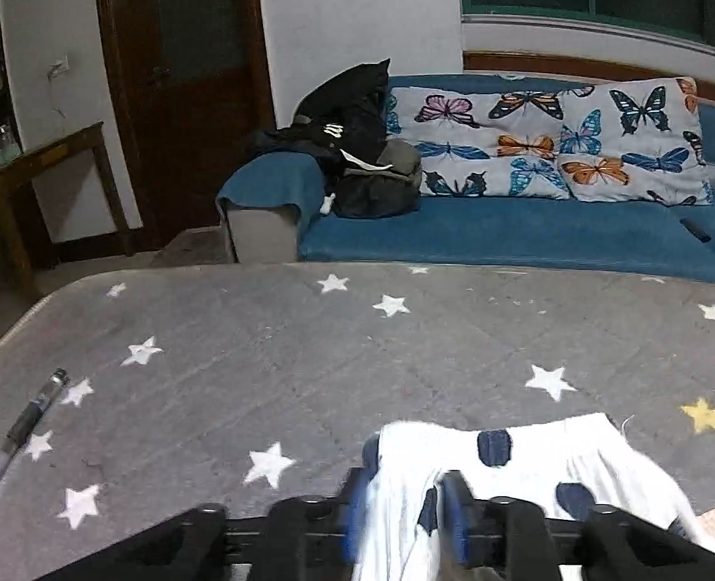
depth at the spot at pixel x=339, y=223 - 4 feet
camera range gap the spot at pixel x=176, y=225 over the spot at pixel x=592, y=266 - 5 feet
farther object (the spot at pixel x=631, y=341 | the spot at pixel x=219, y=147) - The spot at pixel x=219, y=147
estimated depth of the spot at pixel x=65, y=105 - 7 feet
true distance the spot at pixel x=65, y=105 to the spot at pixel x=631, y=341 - 9 feet
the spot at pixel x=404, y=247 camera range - 4 feet
